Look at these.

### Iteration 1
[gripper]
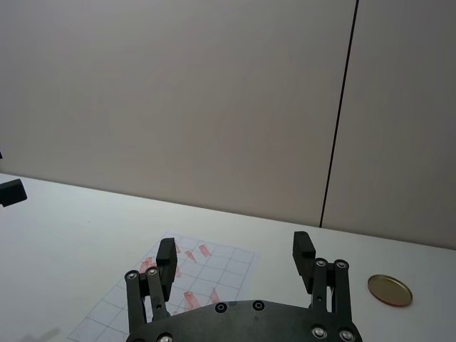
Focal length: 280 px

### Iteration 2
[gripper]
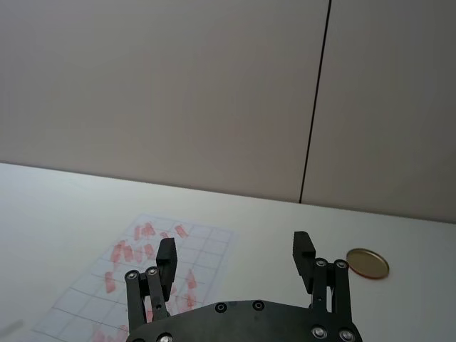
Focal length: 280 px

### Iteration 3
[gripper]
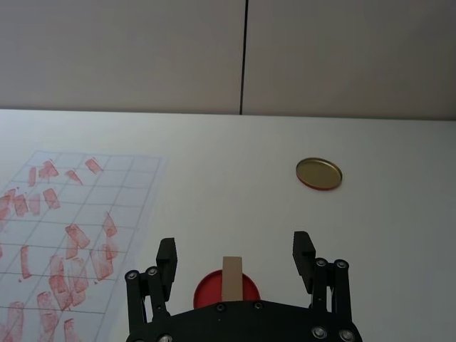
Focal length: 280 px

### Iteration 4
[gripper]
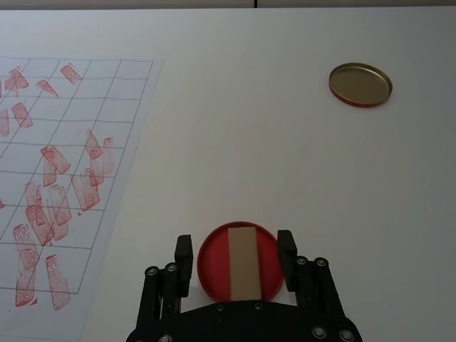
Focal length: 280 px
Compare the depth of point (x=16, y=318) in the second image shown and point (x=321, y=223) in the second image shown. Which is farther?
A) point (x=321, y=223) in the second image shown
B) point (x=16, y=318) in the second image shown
A
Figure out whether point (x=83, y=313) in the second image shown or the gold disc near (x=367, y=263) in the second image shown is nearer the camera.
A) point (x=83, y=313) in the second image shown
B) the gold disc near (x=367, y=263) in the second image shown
A
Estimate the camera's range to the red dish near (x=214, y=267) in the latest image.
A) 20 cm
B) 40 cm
A
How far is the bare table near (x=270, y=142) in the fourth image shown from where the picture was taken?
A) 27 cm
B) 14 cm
A
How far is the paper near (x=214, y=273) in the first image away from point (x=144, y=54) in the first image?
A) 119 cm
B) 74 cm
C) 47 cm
C
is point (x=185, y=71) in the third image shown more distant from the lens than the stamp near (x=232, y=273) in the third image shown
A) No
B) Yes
B
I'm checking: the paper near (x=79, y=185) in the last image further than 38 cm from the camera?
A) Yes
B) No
B
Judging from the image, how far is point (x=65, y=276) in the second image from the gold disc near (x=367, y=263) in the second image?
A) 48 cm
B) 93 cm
A
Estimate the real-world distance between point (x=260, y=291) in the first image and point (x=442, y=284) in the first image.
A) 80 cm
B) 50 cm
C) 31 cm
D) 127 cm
C
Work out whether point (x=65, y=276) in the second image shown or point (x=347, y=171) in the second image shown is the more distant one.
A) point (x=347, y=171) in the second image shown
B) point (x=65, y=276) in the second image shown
A
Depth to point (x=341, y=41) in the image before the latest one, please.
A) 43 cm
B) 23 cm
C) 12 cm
A
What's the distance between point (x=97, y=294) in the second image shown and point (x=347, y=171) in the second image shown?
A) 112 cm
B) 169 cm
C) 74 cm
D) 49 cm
D
